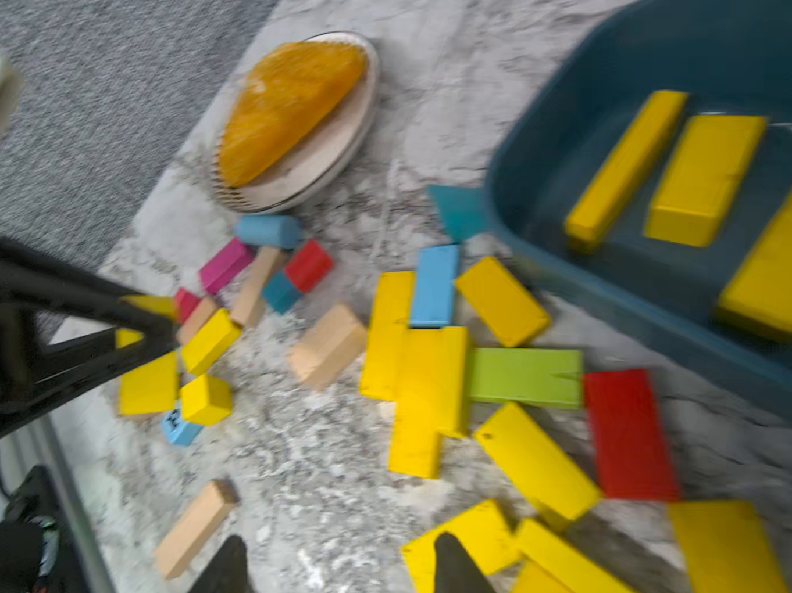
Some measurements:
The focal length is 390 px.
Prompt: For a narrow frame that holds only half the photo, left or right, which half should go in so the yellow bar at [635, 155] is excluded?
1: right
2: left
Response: 2

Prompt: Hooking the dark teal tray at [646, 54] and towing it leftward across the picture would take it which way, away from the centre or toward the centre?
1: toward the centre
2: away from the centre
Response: 1

